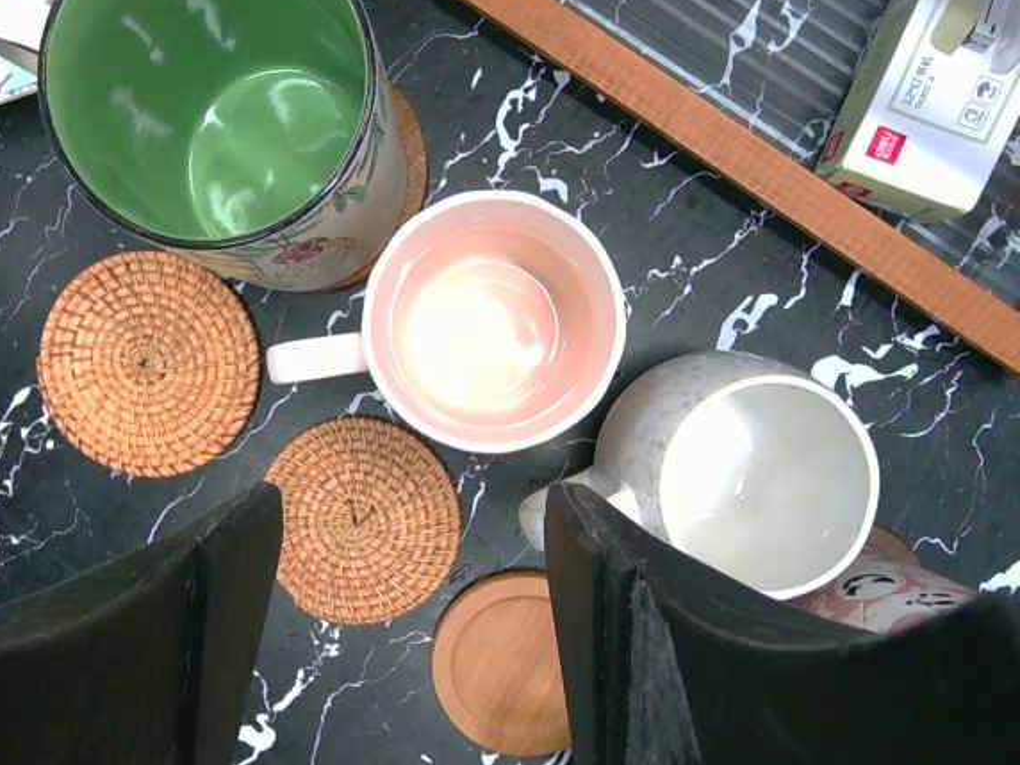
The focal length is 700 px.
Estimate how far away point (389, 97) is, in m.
0.233
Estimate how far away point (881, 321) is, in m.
0.325
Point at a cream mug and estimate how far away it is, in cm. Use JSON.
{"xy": [491, 337], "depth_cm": 31.8}
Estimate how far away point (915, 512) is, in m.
0.329
